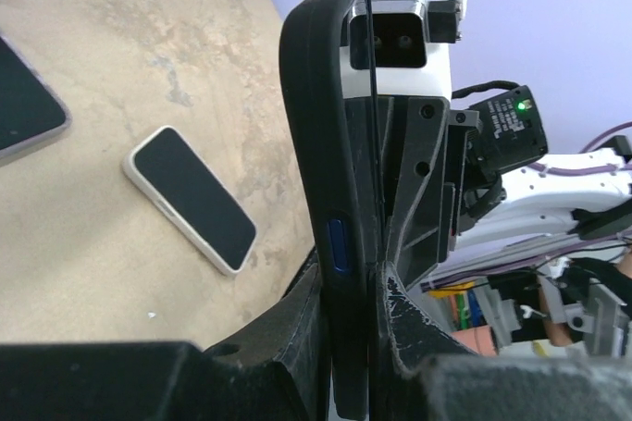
Query: If the phone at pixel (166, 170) and the blue side button at pixel (338, 233) traded places, would the phone then be on the left or right of the blue side button at pixel (338, 233) in the photo? Format: JSON
Result: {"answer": "right"}
Query: Shove the phone toward the blue side button at pixel (338, 233): does it go right or left in this picture? Format: JSON
Result: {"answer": "right"}
